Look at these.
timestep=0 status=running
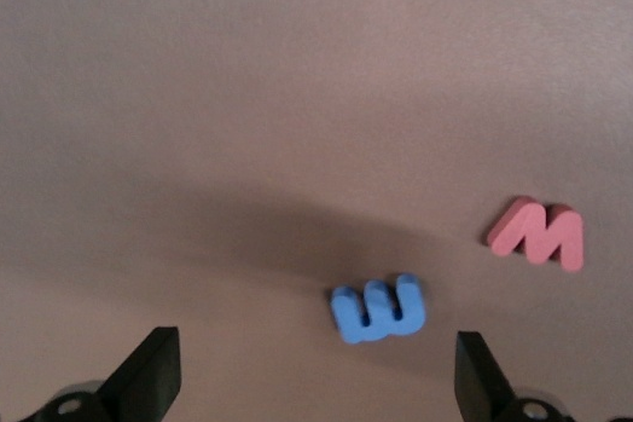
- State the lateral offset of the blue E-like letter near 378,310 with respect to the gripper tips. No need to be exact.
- 2 cm right
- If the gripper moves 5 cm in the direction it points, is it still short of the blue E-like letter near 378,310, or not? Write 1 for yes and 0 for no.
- 0
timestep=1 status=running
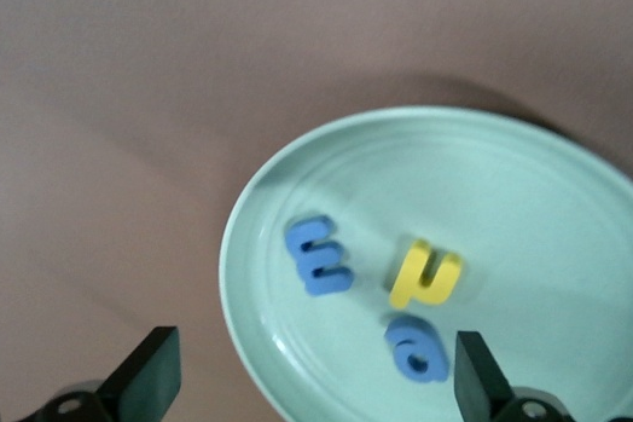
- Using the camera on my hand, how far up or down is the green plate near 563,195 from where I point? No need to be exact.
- 5 cm up
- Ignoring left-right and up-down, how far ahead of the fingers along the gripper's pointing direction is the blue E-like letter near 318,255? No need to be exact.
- approx. 5 cm
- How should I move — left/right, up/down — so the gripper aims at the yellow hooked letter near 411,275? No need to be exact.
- 4 cm right / 2 cm up
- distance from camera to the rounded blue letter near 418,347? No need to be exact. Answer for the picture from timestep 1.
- approx. 22 cm
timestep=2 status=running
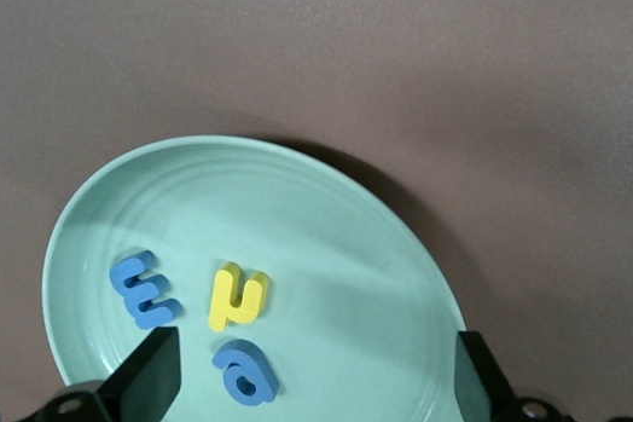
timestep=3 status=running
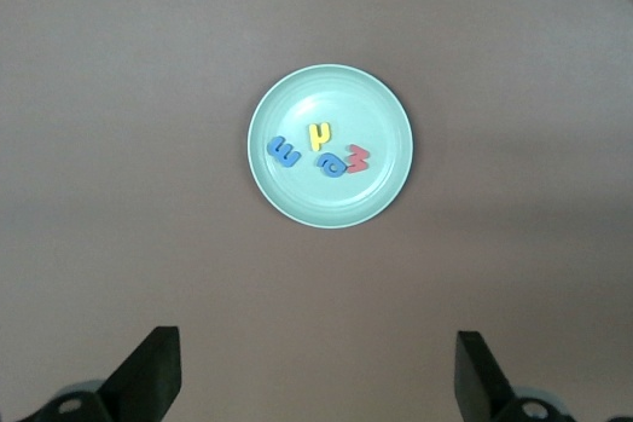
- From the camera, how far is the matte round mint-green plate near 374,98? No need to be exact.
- approx. 57 cm
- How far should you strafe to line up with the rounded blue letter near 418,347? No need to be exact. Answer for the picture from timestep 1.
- 4 cm right
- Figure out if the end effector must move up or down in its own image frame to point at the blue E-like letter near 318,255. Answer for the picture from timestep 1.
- up
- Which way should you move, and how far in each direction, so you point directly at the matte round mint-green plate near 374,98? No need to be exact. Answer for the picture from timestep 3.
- 4 cm right / 12 cm up
